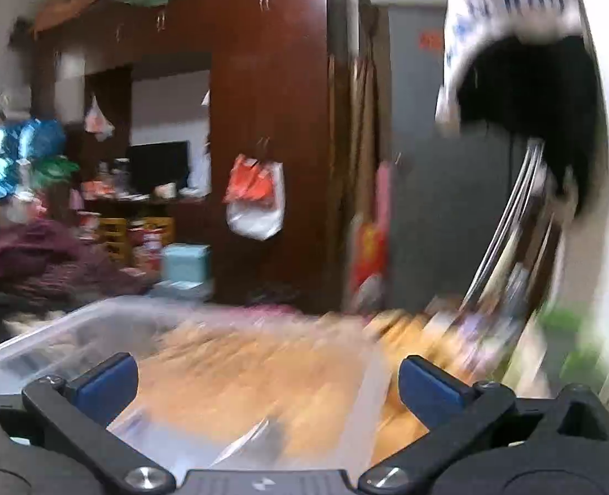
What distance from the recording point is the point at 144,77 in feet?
9.600

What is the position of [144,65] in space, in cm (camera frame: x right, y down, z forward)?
(-114.1, -134.8, 263.7)

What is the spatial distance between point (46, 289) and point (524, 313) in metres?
1.628

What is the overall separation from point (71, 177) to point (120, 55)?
1.002 meters

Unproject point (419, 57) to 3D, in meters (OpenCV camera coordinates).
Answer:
(0.721, -1.167, 2.271)

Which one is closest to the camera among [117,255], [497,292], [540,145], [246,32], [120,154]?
[540,145]

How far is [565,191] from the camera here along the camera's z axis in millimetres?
1003

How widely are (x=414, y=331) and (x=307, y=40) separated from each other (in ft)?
5.920

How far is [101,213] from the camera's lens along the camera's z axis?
276.0 cm

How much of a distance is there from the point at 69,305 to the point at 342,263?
170.7 cm

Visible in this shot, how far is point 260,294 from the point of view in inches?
98.94

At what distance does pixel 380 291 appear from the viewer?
252.0 cm

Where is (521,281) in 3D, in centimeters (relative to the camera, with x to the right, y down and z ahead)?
(76.8, 11.4, 130.6)

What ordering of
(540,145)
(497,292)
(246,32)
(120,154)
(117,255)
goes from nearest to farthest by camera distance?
(540,145)
(497,292)
(246,32)
(117,255)
(120,154)

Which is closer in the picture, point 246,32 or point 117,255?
point 246,32

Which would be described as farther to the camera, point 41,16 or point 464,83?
point 41,16

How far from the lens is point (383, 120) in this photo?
2.498 metres

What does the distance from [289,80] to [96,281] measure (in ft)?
5.101

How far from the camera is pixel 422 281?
2.501m

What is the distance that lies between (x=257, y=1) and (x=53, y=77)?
191.3 centimetres

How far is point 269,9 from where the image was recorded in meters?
2.185

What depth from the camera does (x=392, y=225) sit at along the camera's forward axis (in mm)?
2515
